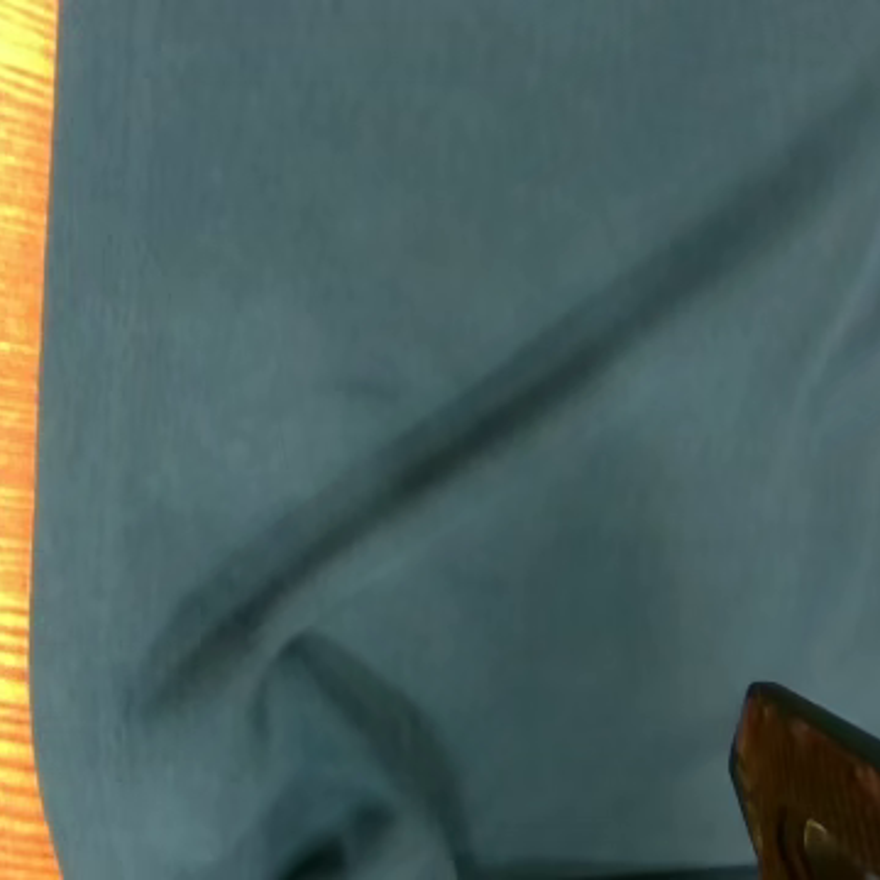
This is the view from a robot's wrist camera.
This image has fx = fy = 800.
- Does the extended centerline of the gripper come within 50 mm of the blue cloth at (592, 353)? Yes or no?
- no
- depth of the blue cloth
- 228 mm
